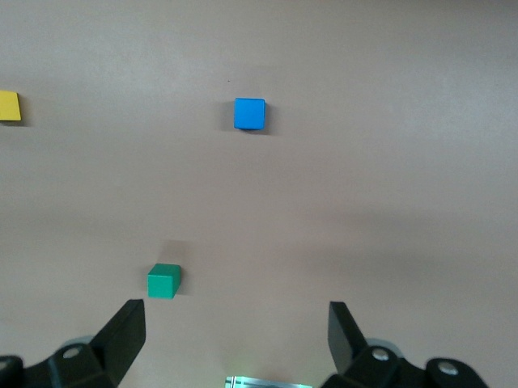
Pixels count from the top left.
[request] The blue cube width? Tell me briefly.
[reply] Side to side, the width of the blue cube is about 5.4 centimeters.
[request] Tell me how far into the scene the blue cube sits, measured from the camera. Tell me briefly.
[reply] The camera sees the blue cube at a depth of 52.2 centimeters.
